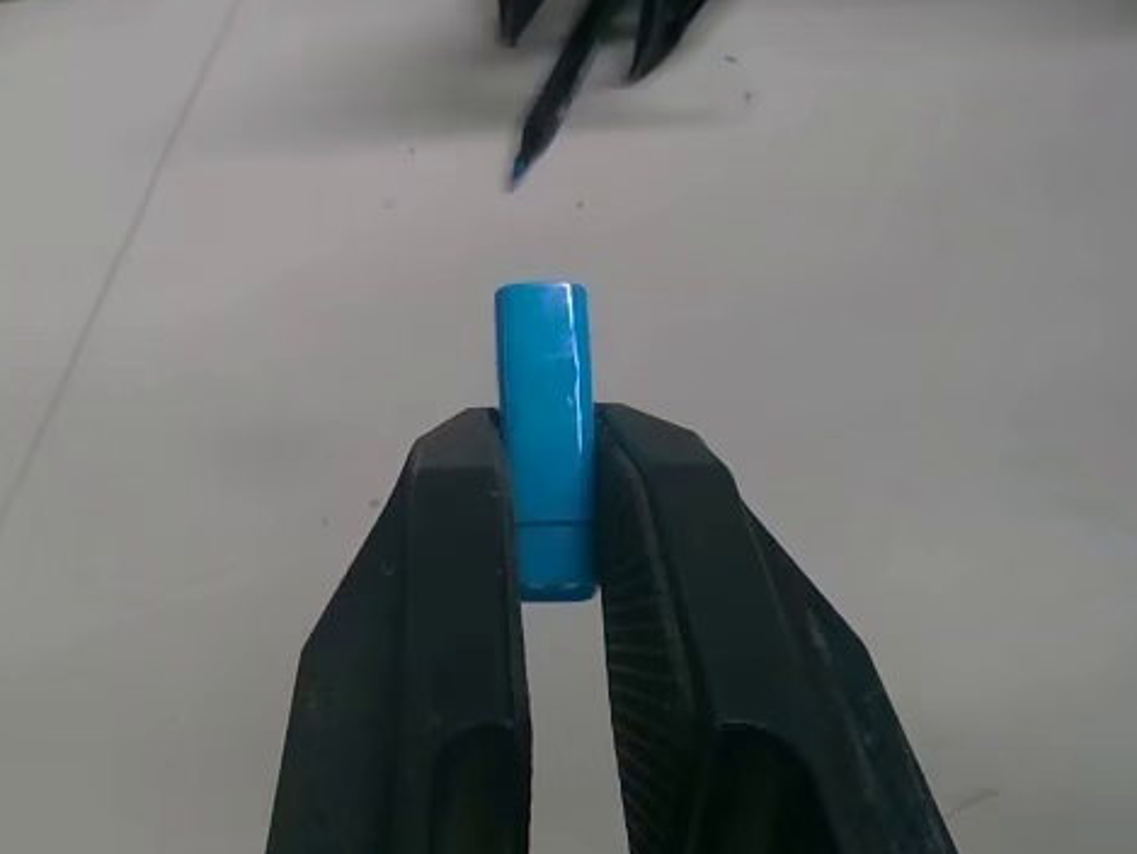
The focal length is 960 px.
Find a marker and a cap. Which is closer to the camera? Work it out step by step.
Marker: pixel (563, 69), depth ≈ 33.1 cm
Cap: pixel (544, 416), depth ≈ 9.6 cm
Comparison: 9.6 < 33.1
Answer: cap
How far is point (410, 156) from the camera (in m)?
0.328
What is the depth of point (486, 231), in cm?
29.5
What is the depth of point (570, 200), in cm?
29.3
